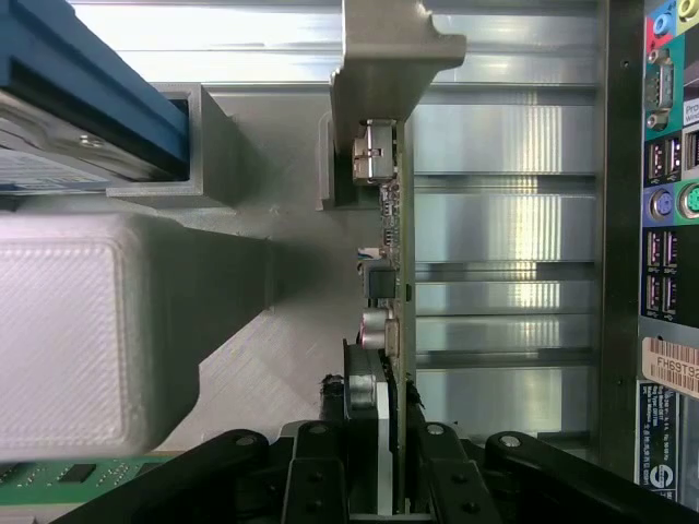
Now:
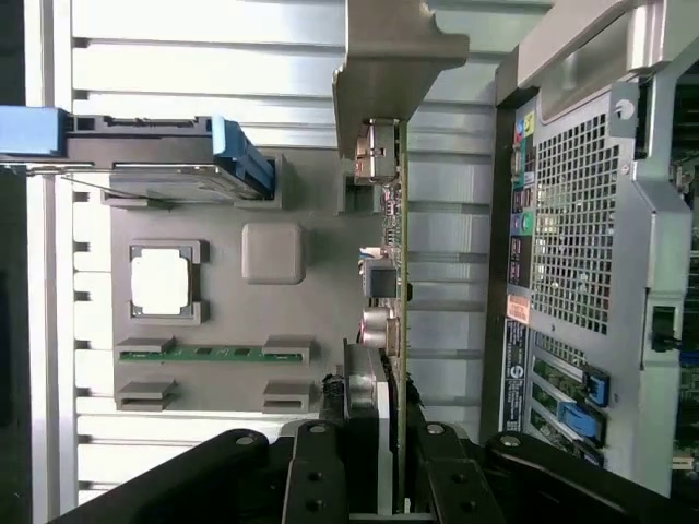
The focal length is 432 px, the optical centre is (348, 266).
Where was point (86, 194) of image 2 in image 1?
out of view
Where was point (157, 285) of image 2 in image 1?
out of view
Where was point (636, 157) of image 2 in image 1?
out of view
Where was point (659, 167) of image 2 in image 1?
out of view
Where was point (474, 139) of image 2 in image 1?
[563, 60]
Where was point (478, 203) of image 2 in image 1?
[573, 174]
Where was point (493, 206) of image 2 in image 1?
[607, 178]
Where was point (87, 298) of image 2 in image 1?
out of view
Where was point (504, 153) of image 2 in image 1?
[625, 77]
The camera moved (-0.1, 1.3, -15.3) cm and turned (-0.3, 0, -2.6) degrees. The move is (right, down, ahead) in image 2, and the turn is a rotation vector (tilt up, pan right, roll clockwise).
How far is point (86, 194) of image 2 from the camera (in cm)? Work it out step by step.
Match in image 1: out of view, so can't triangulate
Depth ~ 34.4 cm
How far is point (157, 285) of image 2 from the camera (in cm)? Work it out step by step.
Match in image 1: out of view, so can't triangulate
Depth ~ 32.5 cm
